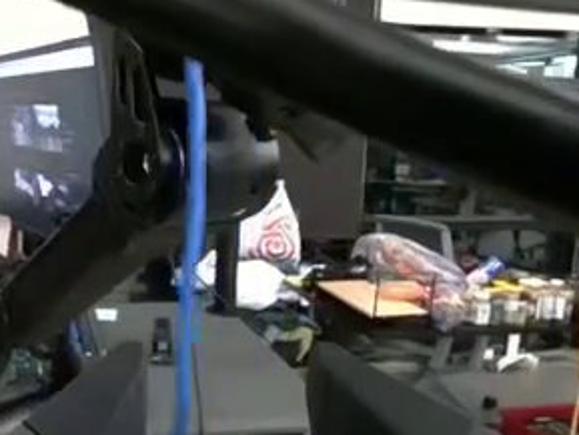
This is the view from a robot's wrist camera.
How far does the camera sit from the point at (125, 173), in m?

The distance between the lens and the point at (125, 173) is 0.29 m.

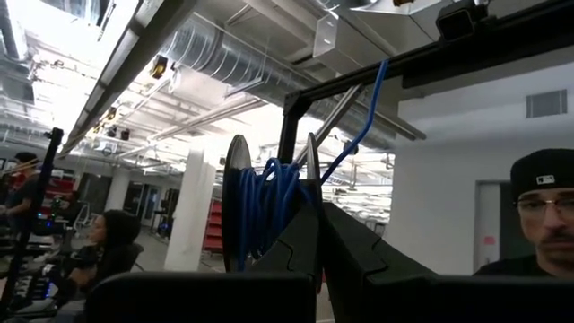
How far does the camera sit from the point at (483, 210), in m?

The distance between the lens and the point at (483, 210) is 2.98 m.

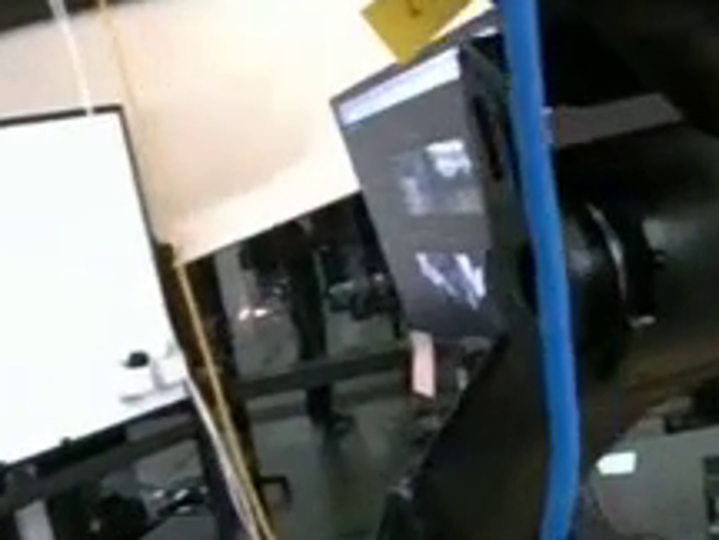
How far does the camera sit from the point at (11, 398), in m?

The distance between the lens and the point at (11, 398) is 2.77 m.

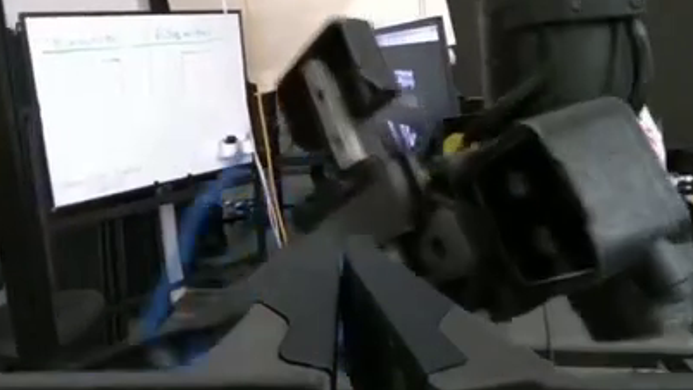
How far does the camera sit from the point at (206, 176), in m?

The distance between the lens and the point at (206, 176) is 3.08 m.

